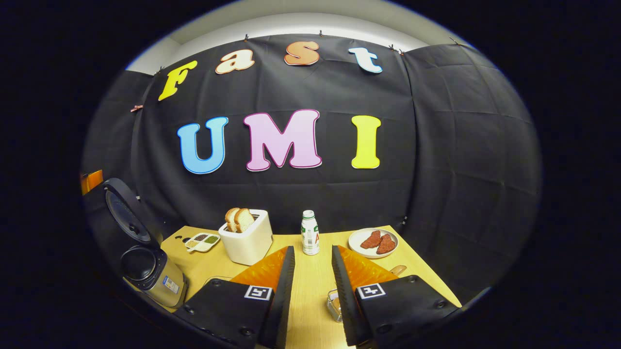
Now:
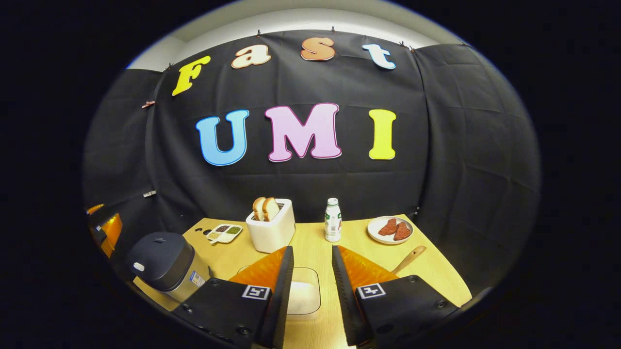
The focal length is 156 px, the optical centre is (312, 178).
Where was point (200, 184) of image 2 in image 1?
[181, 192]
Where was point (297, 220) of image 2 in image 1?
[274, 231]
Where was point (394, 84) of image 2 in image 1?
[380, 89]
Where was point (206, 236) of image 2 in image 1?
[185, 244]
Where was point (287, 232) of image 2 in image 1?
[263, 244]
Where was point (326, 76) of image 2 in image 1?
[308, 81]
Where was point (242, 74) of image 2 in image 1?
[224, 80]
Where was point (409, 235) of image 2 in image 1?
[394, 248]
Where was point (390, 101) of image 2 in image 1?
[375, 106]
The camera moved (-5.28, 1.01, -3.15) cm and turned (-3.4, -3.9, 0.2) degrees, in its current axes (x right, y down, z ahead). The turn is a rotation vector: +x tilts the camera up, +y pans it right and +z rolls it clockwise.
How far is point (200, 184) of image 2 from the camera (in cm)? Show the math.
In image 1: (181, 192)
Lens distortion: too large to triangulate
Depth ≈ 72.1 cm
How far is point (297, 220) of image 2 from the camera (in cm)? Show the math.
In image 1: (274, 231)
Lens distortion: too large to triangulate
Depth ≈ 84.4 cm
